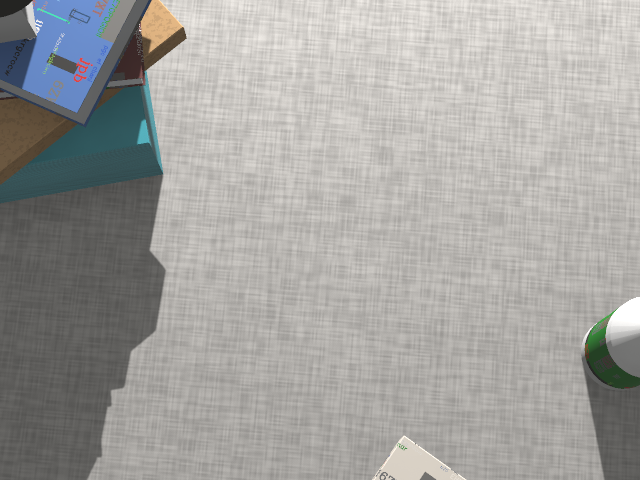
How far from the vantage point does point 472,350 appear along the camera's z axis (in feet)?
3.35

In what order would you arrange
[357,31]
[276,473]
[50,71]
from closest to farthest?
[50,71] → [276,473] → [357,31]

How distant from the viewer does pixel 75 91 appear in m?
0.90

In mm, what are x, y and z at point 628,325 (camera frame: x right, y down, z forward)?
(231, 64, 904)

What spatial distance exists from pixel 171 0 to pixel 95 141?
0.629ft

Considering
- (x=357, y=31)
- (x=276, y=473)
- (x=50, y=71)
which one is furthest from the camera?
(x=357, y=31)

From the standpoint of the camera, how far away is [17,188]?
1.02m

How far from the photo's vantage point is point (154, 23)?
965 mm

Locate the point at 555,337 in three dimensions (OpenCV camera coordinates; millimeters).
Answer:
(200, 83, 1024)

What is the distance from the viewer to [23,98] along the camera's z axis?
93.2cm

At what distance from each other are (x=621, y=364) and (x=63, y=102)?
0.47 meters

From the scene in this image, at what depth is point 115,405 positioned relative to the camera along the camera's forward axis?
1.01 metres

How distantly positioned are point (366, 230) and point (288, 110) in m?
0.13

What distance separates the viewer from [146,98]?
3.346 ft

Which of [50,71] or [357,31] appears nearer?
[50,71]

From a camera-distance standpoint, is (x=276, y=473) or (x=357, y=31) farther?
(x=357, y=31)

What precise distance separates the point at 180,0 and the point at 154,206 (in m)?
0.19

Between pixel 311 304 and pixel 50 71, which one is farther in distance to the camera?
pixel 311 304

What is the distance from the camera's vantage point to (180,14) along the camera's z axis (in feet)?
3.58

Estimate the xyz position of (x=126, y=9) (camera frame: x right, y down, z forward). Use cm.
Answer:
(-14.6, -17.4, 91.3)

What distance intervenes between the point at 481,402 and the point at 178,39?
39.1 cm

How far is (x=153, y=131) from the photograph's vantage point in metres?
1.03

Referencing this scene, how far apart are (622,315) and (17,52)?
497 mm
